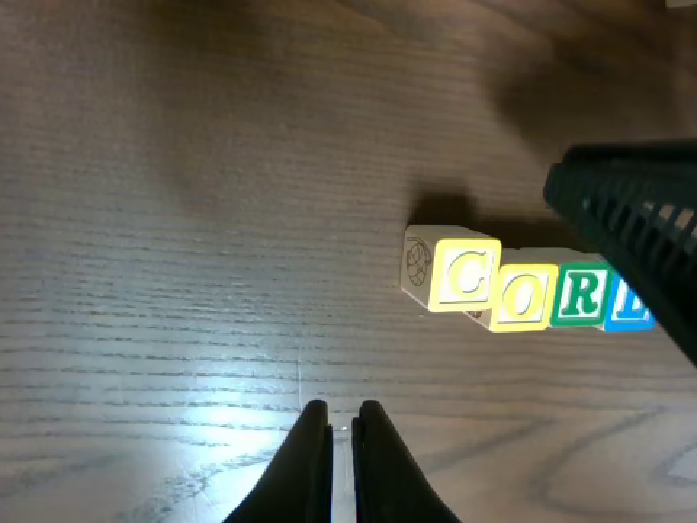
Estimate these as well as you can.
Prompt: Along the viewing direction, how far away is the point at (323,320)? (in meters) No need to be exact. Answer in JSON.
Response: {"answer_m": 0.21}

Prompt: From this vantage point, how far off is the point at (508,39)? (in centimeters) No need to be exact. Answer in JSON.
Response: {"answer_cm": 20}

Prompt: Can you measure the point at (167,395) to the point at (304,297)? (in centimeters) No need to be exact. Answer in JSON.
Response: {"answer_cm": 7}

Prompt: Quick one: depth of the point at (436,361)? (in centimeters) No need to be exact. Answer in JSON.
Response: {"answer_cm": 23}

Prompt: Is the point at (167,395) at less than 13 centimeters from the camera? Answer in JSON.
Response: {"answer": false}

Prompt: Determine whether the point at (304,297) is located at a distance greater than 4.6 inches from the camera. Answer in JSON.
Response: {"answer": true}

